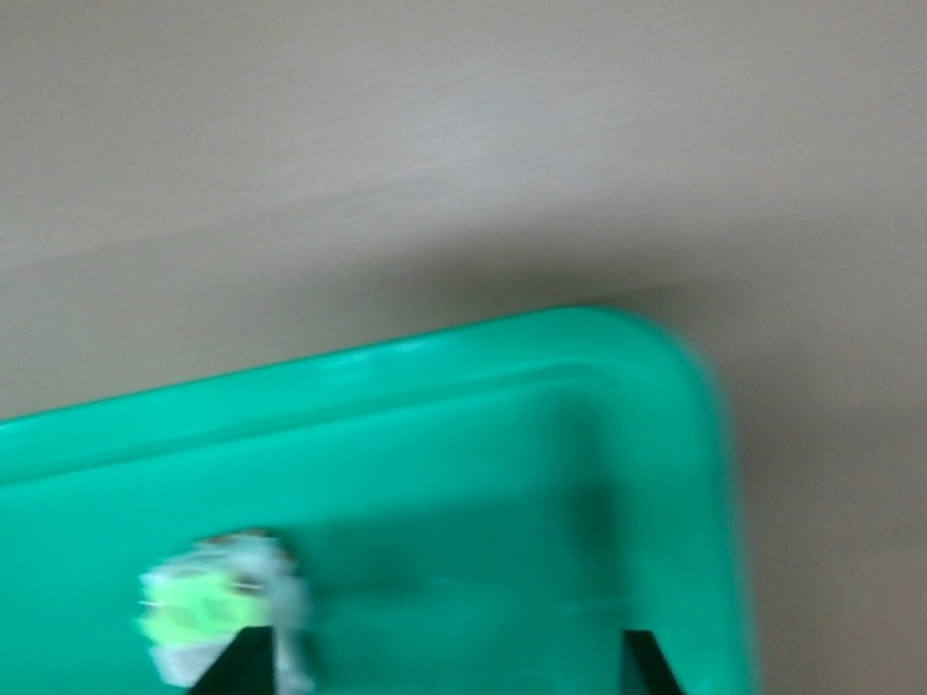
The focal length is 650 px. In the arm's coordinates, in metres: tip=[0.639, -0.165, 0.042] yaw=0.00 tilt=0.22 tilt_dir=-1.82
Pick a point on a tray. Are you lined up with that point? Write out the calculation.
Tray: at (501, 500)
Where the gripper would land: (465, 550)
Offset right in the image ≈ 0.012 m
Offset up in the image ≈ 0.018 m
Image right, in the arm's axes = (cos(yaw), sin(yaw)) = (cos(0.00), sin(0.00)) = (1.000, 0.000)
Image up, in the arm's axes = (-sin(yaw), cos(yaw)) = (0.000, 1.000)
Move = offset right * image right + offset up * image up = 0.012 * (1.000, 0.000) + 0.018 * (0.000, 1.000) = (0.012, 0.018) m
Target = tip + move = (0.639, -0.165) + (0.012, 0.018) = (0.651, -0.147) m
Length of the move = sqrt(0.012^2 + 0.018^2) = 0.022 m
Lined up (within 0.02 m)? 0.022 >= 0.02, so no
